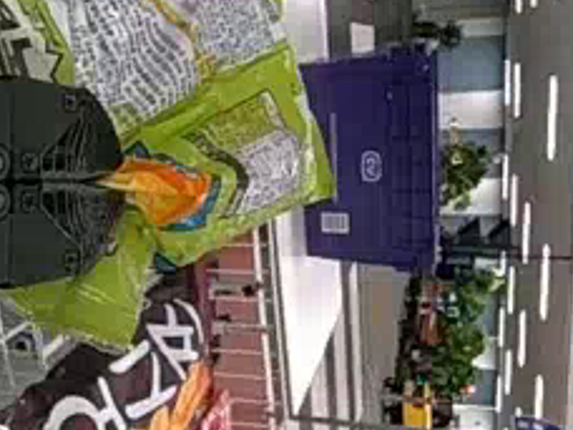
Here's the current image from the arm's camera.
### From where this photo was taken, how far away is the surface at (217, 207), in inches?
9.2 in

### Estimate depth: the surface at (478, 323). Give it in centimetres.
821.7 cm

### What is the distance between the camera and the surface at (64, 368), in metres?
0.336 m

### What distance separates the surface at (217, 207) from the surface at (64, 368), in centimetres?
17.3 cm

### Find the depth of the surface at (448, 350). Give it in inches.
322.2 in

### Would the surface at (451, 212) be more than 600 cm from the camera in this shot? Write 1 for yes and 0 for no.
1

